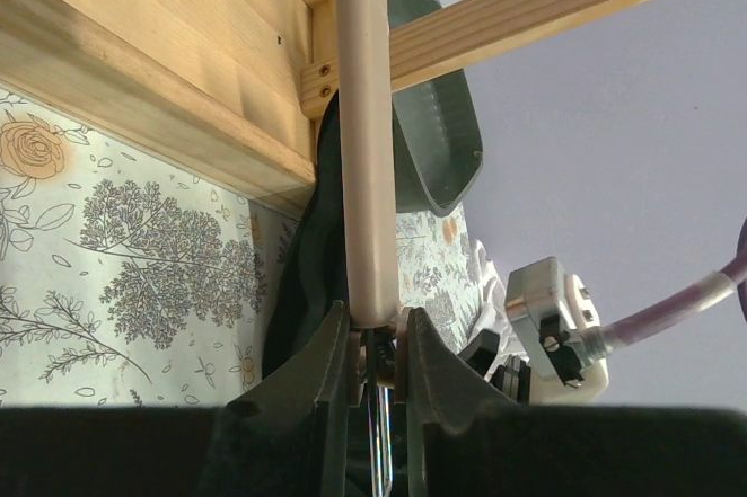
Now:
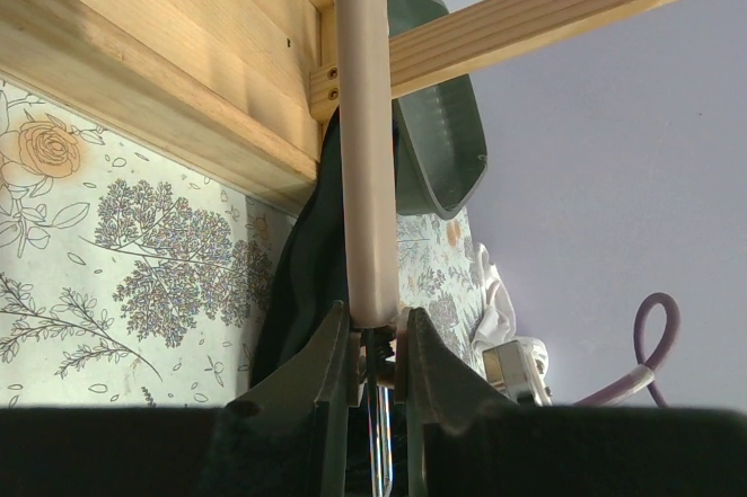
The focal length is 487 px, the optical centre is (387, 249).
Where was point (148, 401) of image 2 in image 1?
[137, 404]
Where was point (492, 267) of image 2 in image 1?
[489, 264]
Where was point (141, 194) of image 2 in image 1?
[128, 194]
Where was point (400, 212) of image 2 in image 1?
[397, 210]
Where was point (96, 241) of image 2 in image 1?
[81, 243]
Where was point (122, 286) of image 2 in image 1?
[109, 288]
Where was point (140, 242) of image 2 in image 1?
[127, 243]
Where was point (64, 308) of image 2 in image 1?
[49, 311]
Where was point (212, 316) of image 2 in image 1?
[203, 317]
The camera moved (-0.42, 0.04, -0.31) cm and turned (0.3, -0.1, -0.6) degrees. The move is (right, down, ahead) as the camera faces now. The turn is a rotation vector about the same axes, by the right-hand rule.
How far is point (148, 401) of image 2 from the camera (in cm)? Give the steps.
In image 1: (137, 404)
Lens distortion: small
Without the rotation = (137, 404) rotated by (-0.3, 0.1, 0.6) degrees = (136, 404)
Disparity in x = 136 - 148 = -12 px
Pixels from centre = 136 - 387 = -251 px
Depth = (focal length × move right - pixels from centre × move ahead) / disparity = (487 × (-0.42) - (-251) × (-0.31)) / (-12) = (-204.54 - 77.81) / (-12) = -282.35 / (-12) = 23.5 cm
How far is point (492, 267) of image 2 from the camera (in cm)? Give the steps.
In image 1: (489, 264)
Lens distortion: small
Without the rotation = (489, 264) rotated by (-0.3, 0.1, 0.6) degrees = (490, 268)
Disparity in x = 490 - 492 = -2 px, too small to triangulate
Estimated depth ≈ 87.2 cm
